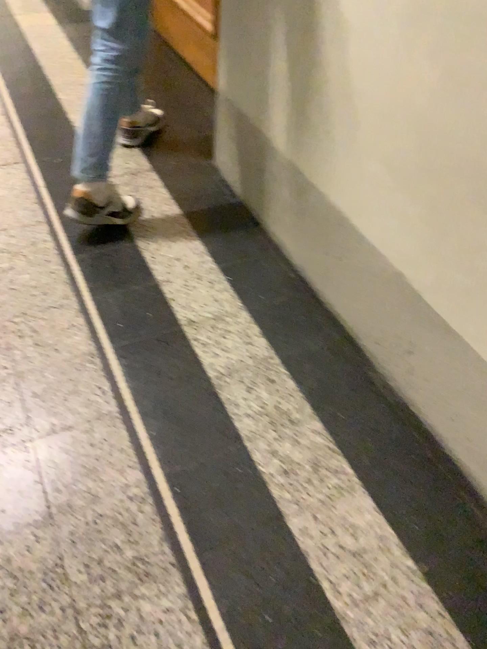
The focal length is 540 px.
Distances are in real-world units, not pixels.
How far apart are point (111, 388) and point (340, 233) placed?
2.45 ft

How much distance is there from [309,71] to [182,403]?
0.94m

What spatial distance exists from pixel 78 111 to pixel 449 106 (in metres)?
1.81

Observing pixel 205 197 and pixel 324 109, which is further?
pixel 205 197

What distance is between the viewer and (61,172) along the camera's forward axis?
2025 mm

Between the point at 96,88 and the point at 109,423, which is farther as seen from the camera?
the point at 96,88

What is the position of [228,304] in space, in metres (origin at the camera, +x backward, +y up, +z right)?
(-1.59, 0.04, -0.04)

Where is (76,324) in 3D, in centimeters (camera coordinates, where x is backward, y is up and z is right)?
(-148, -2, -46)

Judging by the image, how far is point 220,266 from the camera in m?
1.71

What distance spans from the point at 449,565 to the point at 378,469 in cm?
24

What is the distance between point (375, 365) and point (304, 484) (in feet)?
1.42

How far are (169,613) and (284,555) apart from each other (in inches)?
9.8

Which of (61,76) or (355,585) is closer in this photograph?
(355,585)

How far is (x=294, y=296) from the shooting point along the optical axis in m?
1.64

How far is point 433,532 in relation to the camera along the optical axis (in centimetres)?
115

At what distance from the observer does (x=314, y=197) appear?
1591 mm

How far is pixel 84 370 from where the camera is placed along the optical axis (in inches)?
54.2

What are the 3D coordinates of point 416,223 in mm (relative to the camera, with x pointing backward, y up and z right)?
(-1188, 209, 383)

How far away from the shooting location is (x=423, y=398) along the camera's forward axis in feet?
4.41

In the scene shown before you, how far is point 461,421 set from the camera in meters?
1.24

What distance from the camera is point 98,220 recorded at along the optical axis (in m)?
1.74

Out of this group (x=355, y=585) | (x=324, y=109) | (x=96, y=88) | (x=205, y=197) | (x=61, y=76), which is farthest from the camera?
(x=61, y=76)

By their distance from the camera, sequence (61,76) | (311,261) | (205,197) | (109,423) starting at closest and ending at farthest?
(109,423) < (311,261) < (205,197) < (61,76)
